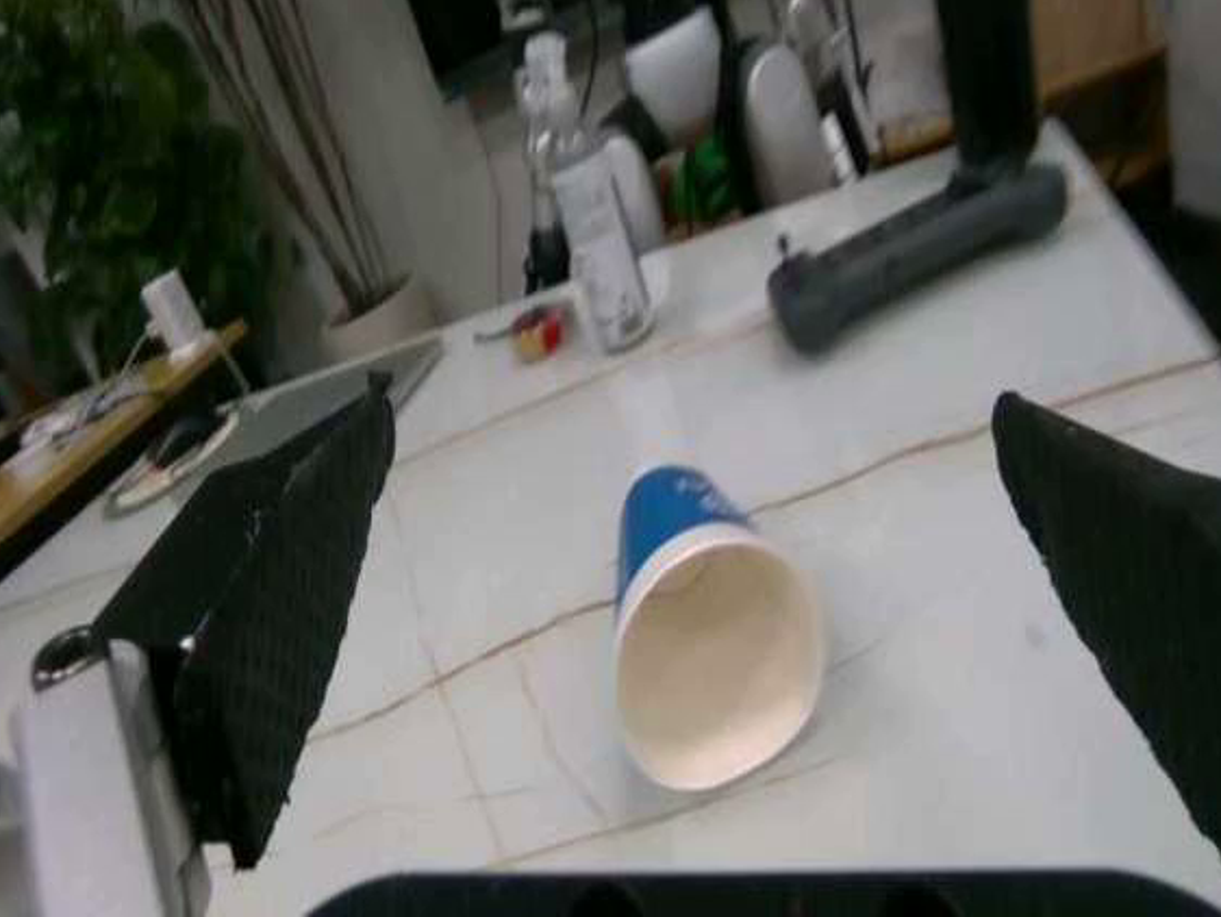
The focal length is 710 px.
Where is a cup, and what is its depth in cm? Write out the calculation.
Pixel: (709, 622)
Endpoints: (615, 629), (822, 629)
Size in the image = 822 - 615 = 207 px
Physical size: about 8.7 cm
Depth = focal length * physical size / size in the image = 710 * 8.7 / 207 = 29.8 cm
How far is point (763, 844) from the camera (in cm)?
28.1
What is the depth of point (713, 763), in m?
0.31
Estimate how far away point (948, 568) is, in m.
0.34
